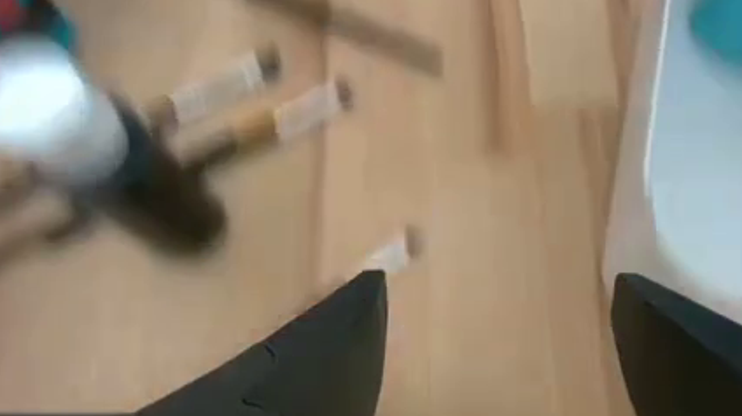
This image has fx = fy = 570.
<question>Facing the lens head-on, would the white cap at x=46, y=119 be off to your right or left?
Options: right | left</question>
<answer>right</answer>
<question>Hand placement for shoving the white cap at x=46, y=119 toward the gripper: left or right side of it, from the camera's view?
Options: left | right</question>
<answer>left</answer>
